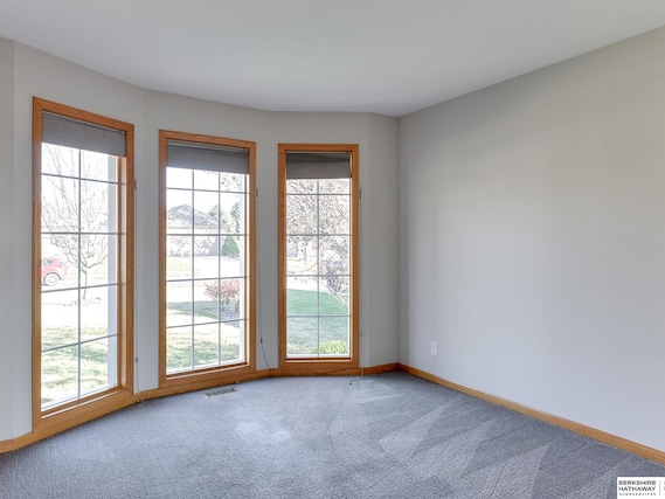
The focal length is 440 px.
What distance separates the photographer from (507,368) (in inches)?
134

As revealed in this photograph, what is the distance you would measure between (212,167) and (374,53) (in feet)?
5.86

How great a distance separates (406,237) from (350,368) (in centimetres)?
139

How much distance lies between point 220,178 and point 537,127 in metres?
2.65

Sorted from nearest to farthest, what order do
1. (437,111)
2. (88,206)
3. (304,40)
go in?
(304,40), (88,206), (437,111)

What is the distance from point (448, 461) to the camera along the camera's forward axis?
8.43 ft

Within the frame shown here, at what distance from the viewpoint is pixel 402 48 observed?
2.78 m

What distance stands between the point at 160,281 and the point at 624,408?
135 inches

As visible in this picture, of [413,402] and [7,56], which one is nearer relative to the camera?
[7,56]

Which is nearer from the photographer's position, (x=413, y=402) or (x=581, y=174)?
(x=581, y=174)

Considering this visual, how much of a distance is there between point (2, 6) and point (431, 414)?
12.0 ft

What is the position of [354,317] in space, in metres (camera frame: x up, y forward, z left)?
(-0.66, 4.24, -0.21)

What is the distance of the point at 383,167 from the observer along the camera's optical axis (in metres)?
4.35

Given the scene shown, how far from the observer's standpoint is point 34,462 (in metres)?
2.54

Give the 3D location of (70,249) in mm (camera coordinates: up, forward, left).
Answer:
(0, 3123, 1886)

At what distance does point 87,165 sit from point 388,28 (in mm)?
2341

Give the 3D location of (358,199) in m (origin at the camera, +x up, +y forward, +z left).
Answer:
(0.49, 4.24, -0.25)

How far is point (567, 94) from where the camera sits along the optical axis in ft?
9.93

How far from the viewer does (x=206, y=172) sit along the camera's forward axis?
3889 millimetres

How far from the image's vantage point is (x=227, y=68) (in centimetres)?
309

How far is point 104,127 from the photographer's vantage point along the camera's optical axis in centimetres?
326

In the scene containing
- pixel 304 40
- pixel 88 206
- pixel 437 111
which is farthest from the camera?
pixel 437 111

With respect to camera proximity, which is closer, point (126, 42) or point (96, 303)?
point (126, 42)
